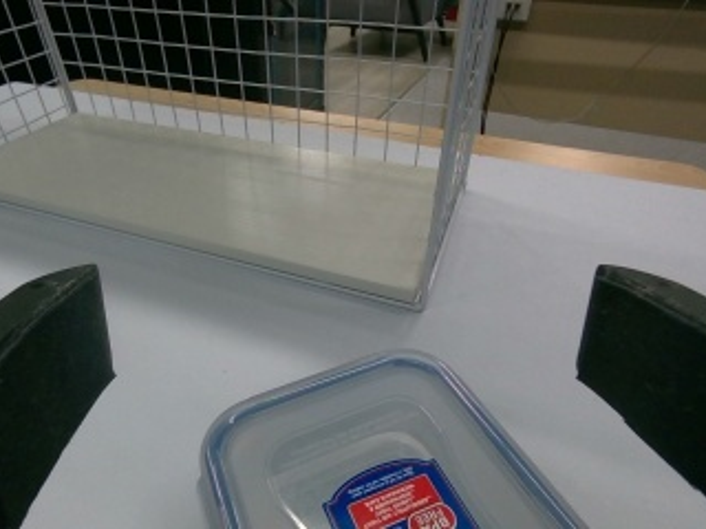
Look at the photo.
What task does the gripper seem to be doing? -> It seems to be getting ready to pick up the lidded box between its jaws.
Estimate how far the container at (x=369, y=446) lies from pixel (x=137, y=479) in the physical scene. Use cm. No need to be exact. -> 10 centimetres
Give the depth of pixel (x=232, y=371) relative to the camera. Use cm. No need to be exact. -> 23 centimetres
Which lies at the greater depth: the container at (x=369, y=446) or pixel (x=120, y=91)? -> pixel (x=120, y=91)
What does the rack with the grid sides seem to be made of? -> Its grid sides seem to be made of metal wire.
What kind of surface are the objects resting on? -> A table with a white covering
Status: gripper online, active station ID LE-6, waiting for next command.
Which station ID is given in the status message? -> The active station ID is LE-6.
